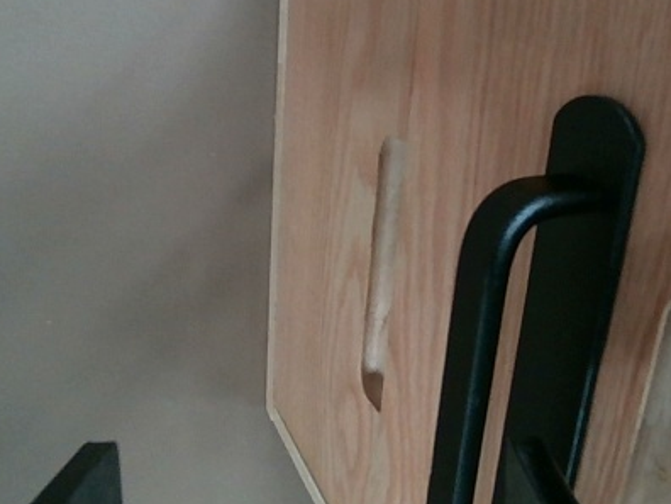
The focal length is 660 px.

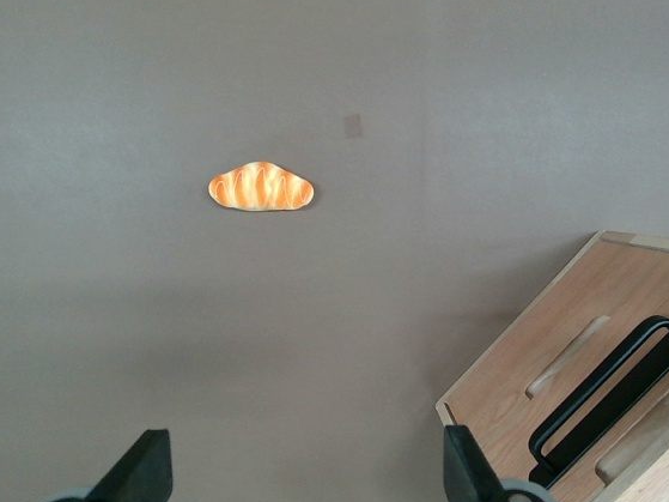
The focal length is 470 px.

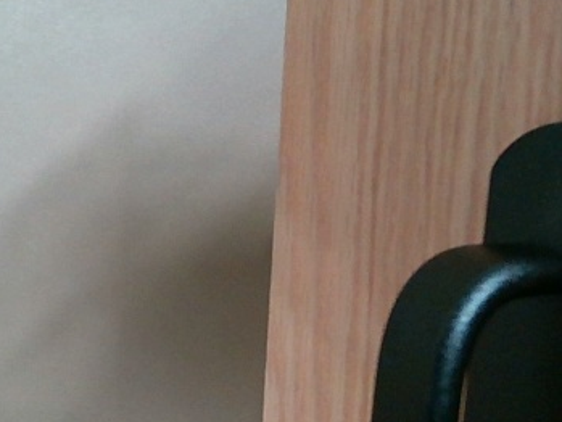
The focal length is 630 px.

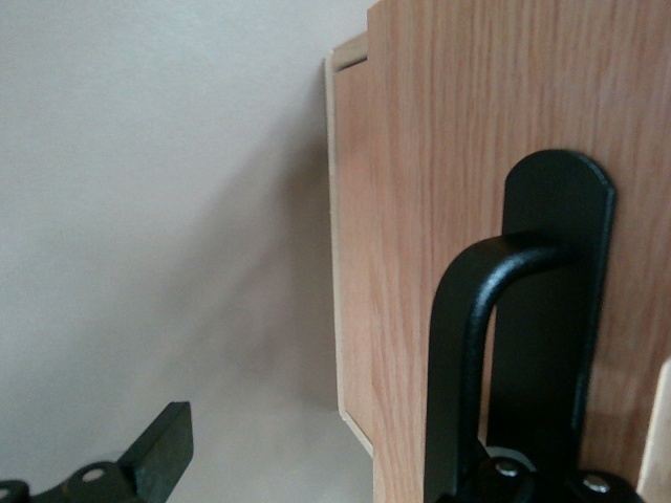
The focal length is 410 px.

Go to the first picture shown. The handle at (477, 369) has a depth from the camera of 173 mm.
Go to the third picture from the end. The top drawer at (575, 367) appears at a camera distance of 462 mm.
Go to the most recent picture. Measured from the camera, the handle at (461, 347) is 98 mm away.
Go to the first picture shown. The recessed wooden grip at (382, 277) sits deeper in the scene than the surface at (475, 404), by 108 mm.
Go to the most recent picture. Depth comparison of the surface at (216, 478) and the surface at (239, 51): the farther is the surface at (216, 478).
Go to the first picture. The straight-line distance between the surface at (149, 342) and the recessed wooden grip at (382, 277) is 198 mm.
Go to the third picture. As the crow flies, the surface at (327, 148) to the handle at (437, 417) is 88 mm.
